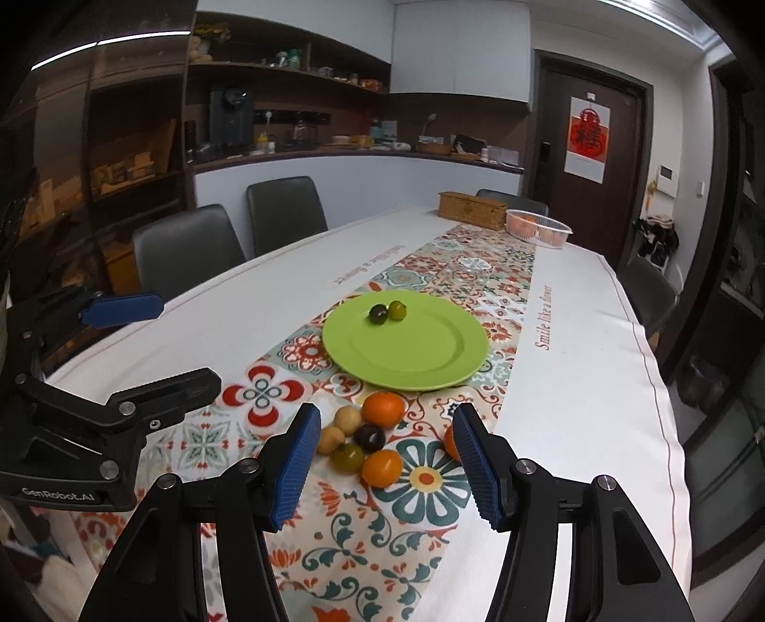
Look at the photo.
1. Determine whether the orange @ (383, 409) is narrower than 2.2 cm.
No
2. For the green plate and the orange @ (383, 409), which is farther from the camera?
green plate
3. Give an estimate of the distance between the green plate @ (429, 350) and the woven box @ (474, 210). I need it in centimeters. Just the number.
83.2
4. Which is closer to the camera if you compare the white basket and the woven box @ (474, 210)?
white basket
